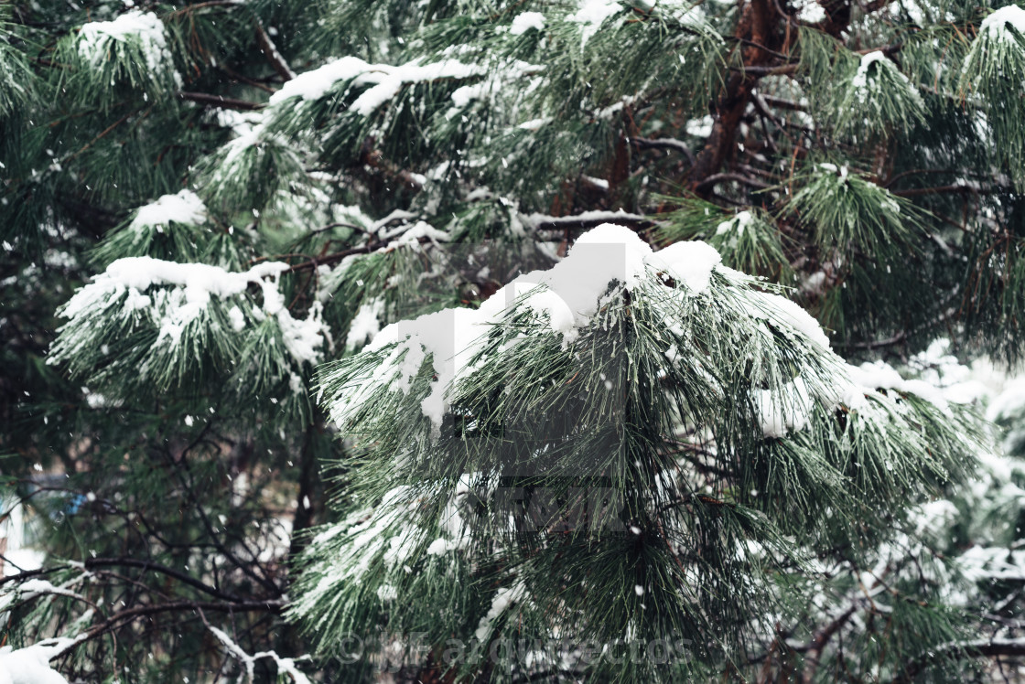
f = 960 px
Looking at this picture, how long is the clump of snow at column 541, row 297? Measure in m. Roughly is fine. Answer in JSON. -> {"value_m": 0.3}
